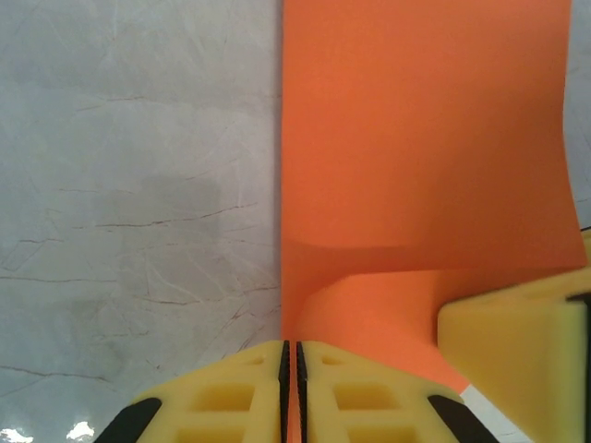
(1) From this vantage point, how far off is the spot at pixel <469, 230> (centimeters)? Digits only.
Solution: 13.0
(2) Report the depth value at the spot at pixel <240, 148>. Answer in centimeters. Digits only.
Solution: 10.8
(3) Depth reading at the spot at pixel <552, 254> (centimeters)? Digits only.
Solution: 13.6
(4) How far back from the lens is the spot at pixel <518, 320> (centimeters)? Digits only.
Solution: 8.0
